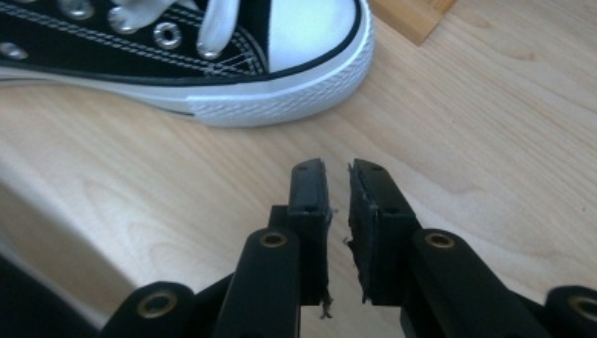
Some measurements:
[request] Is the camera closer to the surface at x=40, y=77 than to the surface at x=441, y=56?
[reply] yes
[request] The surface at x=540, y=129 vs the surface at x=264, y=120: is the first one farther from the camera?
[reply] yes
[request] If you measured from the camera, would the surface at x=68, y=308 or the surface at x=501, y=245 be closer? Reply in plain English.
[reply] The surface at x=68, y=308 is closest.
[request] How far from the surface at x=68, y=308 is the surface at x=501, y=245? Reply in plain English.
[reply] My estimate is 207 millimetres.
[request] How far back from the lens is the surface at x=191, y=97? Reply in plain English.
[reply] Close to 148 millimetres.
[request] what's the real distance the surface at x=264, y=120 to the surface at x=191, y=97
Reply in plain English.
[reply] About 35 millimetres apart.
